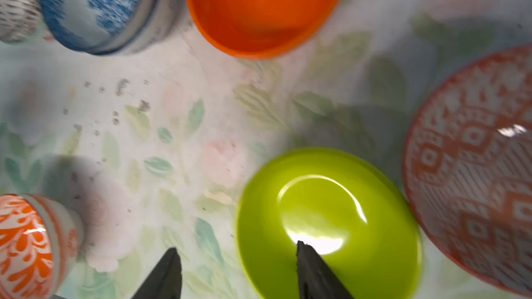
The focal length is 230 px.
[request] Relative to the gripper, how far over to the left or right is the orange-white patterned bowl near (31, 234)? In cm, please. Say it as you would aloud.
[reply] Left by twenty-five centimetres.
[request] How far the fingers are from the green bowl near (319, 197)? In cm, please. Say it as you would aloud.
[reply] Twelve centimetres.
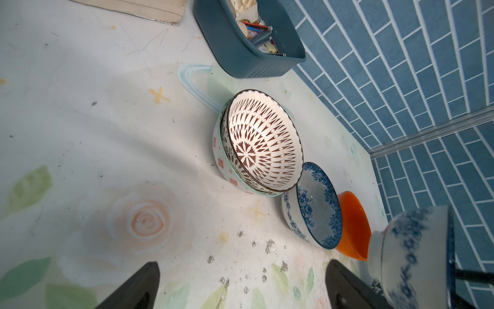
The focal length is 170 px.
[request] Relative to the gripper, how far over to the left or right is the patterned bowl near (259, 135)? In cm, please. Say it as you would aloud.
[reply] Right by three centimetres.
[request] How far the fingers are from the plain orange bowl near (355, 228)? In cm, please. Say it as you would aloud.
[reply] Thirty-two centimetres.
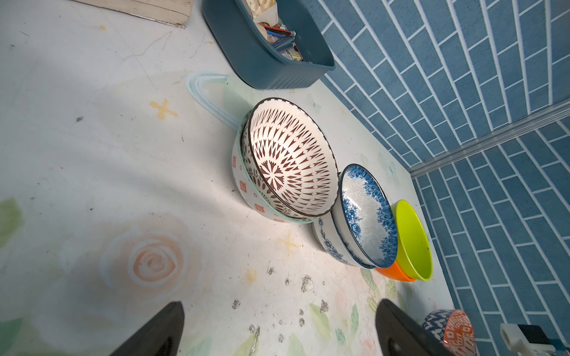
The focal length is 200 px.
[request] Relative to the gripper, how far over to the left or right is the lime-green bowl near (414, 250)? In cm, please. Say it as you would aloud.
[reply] Right by twenty-two centimetres.
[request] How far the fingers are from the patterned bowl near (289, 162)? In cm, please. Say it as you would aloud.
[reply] Seventeen centimetres.
